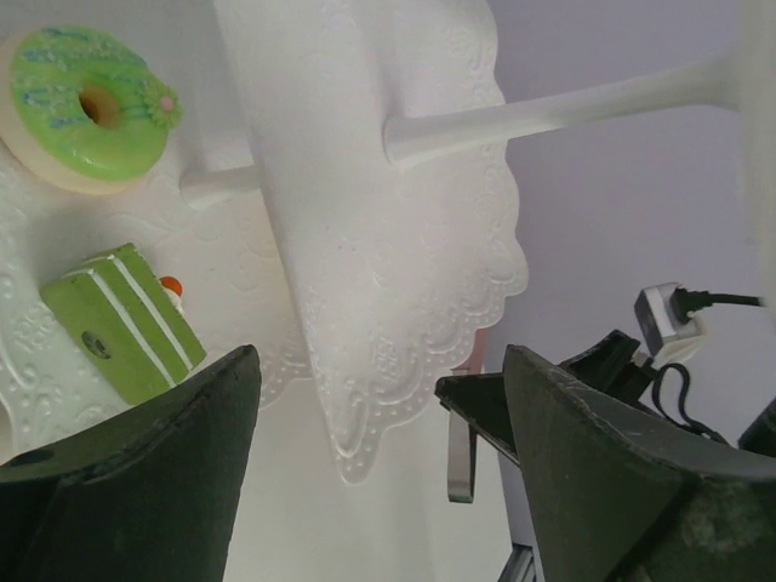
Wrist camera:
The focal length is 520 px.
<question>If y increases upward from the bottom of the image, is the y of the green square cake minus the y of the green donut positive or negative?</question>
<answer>negative</answer>
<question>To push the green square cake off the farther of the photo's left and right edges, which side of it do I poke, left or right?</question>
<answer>left</answer>
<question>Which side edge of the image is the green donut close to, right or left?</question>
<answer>left</answer>
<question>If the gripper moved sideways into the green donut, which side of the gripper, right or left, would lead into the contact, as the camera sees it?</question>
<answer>left</answer>
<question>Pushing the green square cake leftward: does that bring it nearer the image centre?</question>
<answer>no</answer>
